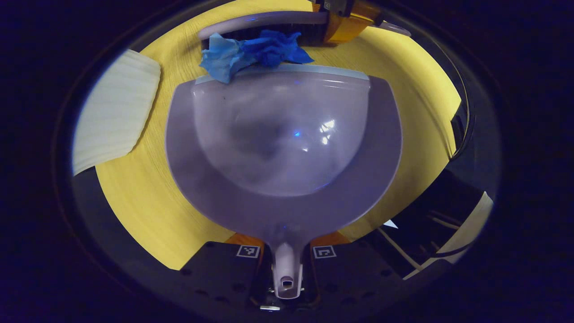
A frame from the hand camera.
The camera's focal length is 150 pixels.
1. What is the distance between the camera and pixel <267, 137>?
0.154 meters
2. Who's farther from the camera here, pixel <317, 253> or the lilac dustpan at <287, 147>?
The lilac dustpan at <287, 147>
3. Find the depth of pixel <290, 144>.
0.156 meters
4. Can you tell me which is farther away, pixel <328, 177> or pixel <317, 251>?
Pixel <328, 177>
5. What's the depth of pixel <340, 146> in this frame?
0.158 meters
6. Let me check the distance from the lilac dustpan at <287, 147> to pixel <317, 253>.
0.121 meters
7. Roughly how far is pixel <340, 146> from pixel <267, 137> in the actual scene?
0.084 meters
